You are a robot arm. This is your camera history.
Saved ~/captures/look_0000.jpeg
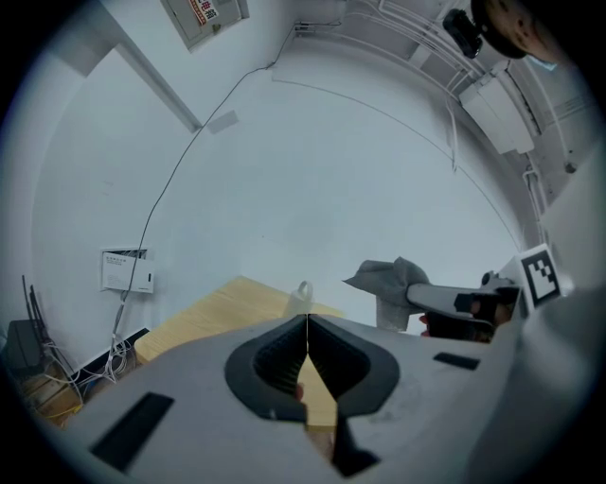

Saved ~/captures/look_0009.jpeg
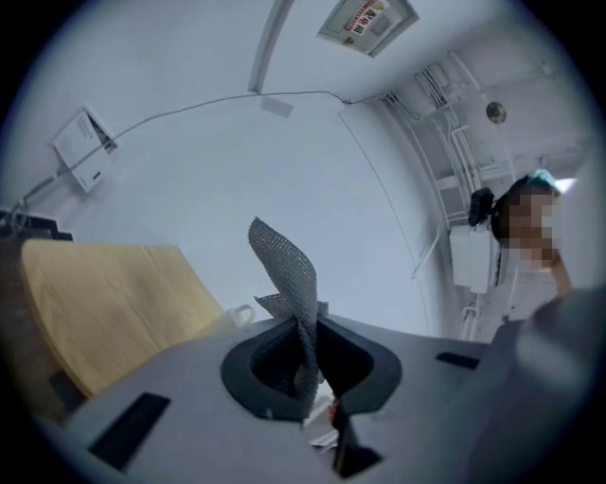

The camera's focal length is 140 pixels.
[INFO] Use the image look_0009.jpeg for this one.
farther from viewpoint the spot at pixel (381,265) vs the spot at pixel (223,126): The spot at pixel (381,265)
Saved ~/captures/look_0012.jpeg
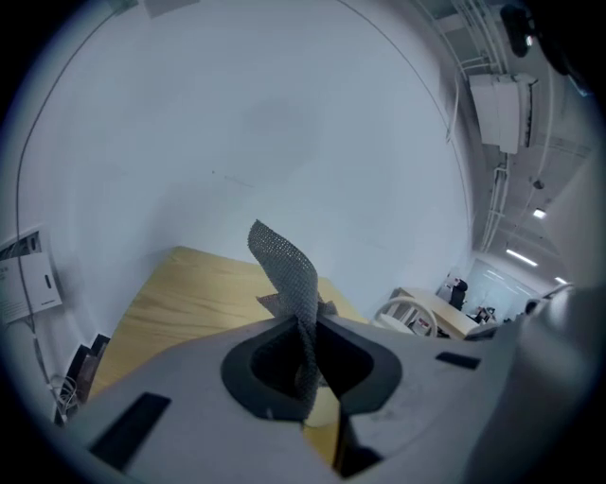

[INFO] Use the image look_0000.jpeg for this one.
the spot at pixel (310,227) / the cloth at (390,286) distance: 23.7 inches
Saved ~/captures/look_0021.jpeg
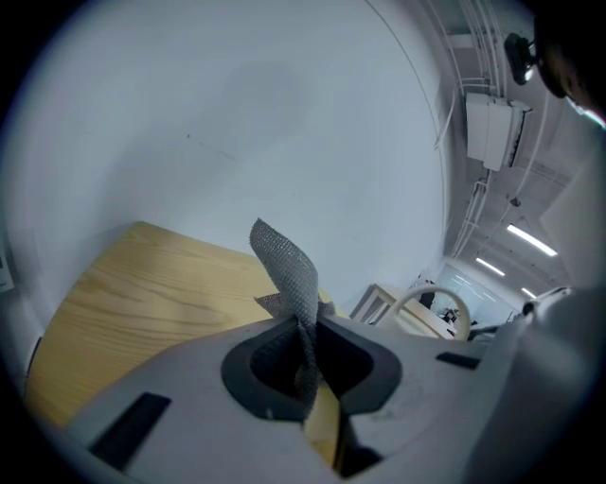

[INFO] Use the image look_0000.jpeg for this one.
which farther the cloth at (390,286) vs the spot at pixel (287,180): The spot at pixel (287,180)
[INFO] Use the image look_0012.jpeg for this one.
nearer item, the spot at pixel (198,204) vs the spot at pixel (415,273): The spot at pixel (198,204)
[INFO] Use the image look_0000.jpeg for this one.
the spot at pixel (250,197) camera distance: 28.5 inches
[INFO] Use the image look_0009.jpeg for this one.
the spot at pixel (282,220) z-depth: 28.4 inches
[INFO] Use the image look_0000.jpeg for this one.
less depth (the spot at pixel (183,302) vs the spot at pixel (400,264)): The spot at pixel (400,264)
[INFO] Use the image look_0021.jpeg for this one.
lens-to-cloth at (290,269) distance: 3.7 inches
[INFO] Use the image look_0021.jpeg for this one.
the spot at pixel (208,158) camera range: 11.0 inches
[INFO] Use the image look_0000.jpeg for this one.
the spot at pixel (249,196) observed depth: 28.5 inches
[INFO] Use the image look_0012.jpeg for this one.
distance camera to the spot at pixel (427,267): 46.3 inches
